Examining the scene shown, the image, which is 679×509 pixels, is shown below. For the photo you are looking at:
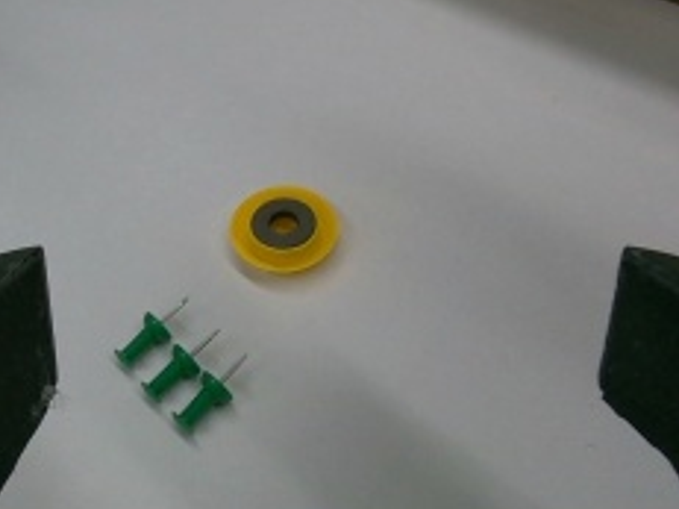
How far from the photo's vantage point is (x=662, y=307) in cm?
8.8

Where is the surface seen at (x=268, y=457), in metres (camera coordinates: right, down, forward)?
(-0.016, 0.045, 0.141)

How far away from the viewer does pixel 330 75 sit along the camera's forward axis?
218 mm

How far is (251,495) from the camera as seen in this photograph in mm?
136

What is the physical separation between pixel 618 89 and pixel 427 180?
76mm

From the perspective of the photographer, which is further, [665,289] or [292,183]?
[292,183]

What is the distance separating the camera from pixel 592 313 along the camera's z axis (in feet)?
0.537

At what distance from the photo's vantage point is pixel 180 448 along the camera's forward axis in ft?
0.463

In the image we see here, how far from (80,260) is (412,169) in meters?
0.099

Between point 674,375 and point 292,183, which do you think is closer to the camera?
point 674,375

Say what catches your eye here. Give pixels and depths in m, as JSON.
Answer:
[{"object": "yellow disc", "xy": [280, 230], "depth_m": 0.172}]

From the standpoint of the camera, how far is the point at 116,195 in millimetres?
184

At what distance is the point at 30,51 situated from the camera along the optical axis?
0.226 meters

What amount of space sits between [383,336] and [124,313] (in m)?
0.066

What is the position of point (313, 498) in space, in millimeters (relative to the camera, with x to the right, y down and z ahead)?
(-6, 51, 136)

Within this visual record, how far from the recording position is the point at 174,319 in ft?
0.524

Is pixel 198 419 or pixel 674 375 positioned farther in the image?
pixel 198 419

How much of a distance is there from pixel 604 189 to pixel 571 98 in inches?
1.54
